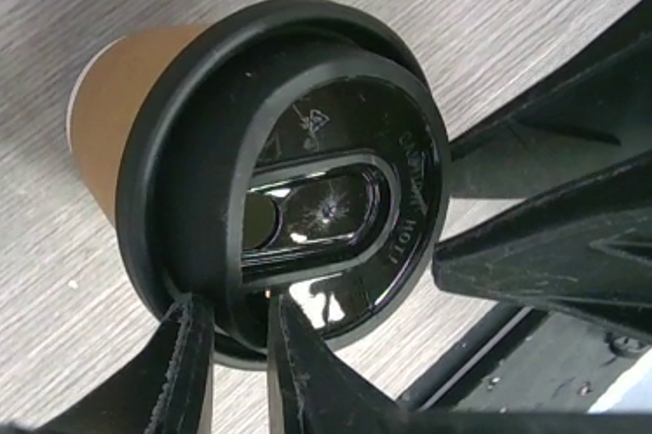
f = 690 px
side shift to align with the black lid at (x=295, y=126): Right: 1.2 cm
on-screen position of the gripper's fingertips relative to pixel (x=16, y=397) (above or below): Above
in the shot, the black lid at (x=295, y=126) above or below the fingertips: Above
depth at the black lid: 14.2 cm
